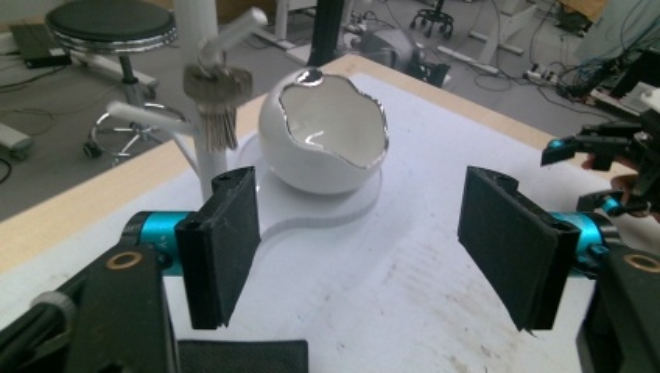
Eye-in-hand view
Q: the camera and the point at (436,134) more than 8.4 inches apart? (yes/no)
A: Yes.
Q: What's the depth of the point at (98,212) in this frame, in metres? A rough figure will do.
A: 0.33
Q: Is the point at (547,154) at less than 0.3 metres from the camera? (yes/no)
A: No.
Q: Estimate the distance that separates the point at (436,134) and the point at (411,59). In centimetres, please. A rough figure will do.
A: 163
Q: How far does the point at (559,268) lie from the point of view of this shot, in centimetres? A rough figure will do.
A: 7
